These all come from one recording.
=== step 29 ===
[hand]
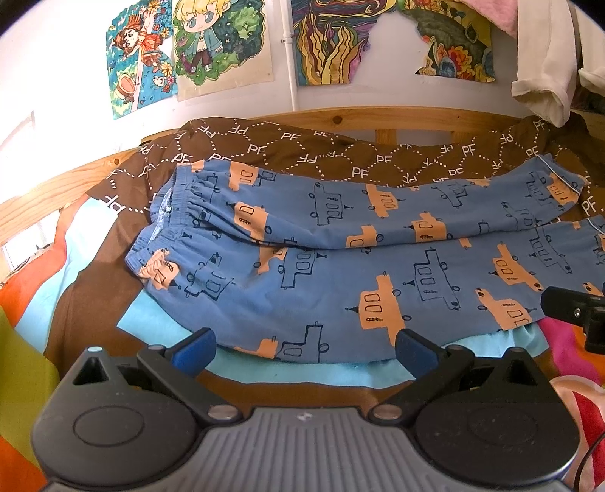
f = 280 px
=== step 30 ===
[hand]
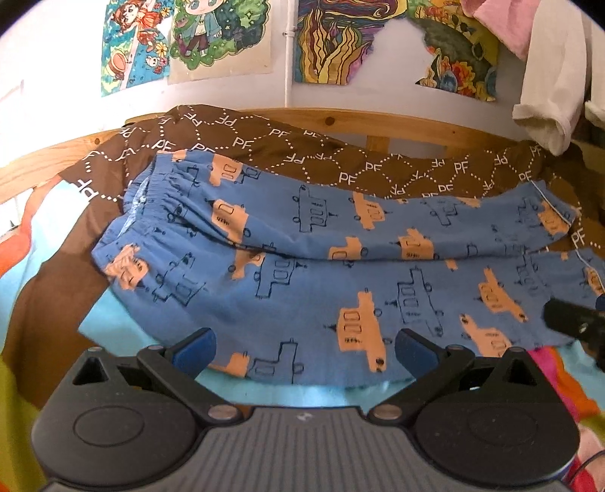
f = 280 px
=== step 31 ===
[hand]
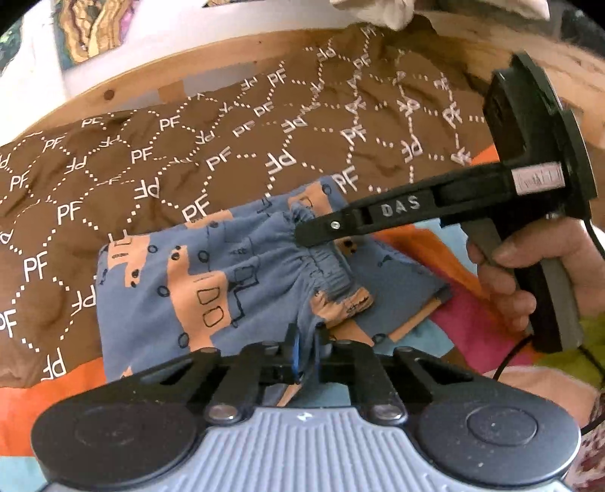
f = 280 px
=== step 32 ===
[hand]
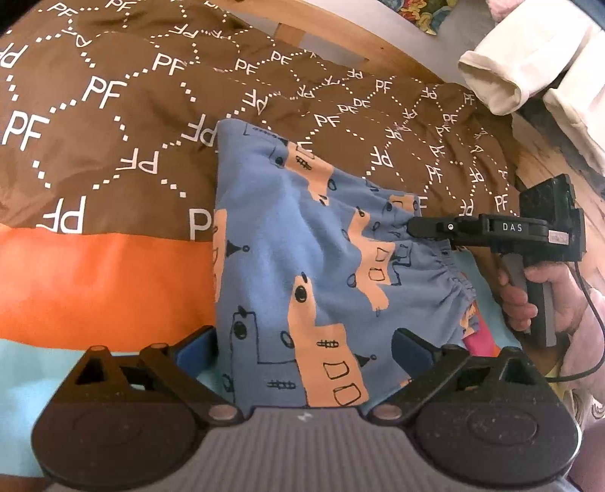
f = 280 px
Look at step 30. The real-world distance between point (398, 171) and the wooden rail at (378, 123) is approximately 124 millimeters.
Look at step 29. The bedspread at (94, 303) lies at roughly 194 millimeters from the camera.
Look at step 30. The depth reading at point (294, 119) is 533 millimeters.
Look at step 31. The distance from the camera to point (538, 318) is 133 millimeters.
